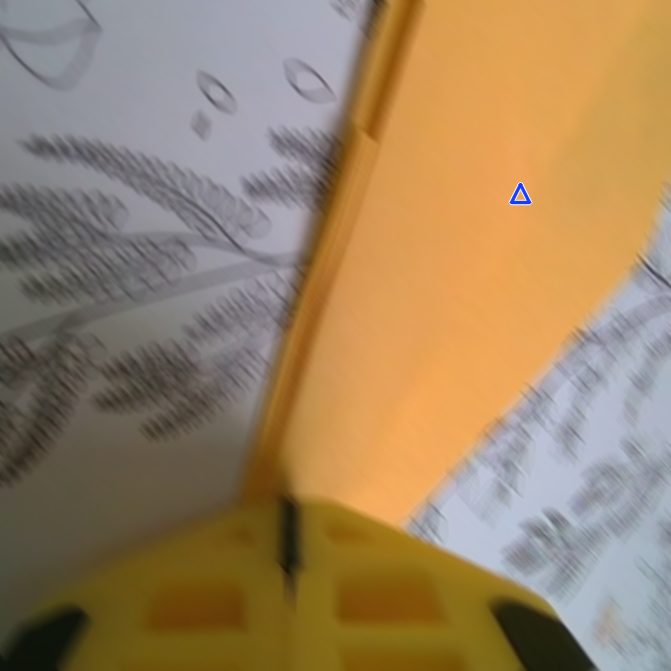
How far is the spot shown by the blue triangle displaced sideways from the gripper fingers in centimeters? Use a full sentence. The side offset from the fingertips to the spot shown by the blue triangle works out to 3.9cm right.
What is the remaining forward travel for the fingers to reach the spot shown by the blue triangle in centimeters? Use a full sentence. The spot shown by the blue triangle lies ahead of the gripper tips, along the gripper axis, by 3.6cm.
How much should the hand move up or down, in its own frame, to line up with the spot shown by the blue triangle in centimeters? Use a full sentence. In the gripper frame, the vertical correction needed to align with the spot shown by the blue triangle is 3.9cm up.
